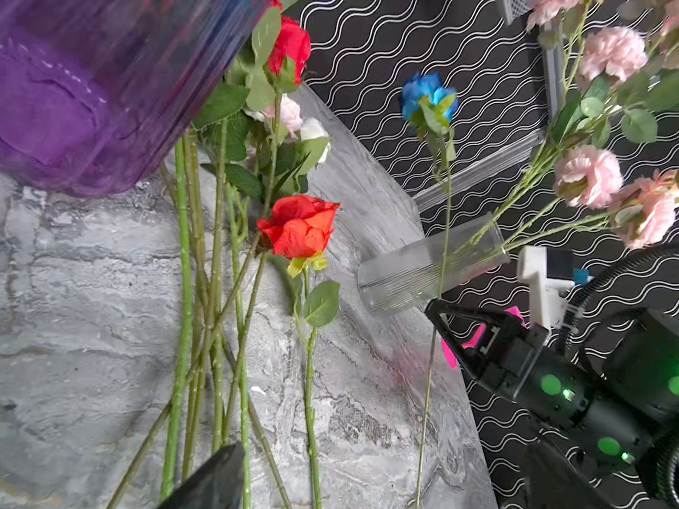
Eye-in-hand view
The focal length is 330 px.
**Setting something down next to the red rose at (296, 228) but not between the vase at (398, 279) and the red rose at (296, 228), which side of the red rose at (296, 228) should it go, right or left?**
Left.

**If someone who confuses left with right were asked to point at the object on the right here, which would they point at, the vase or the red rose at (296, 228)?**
The red rose.

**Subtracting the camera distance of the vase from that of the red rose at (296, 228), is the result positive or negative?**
Negative.

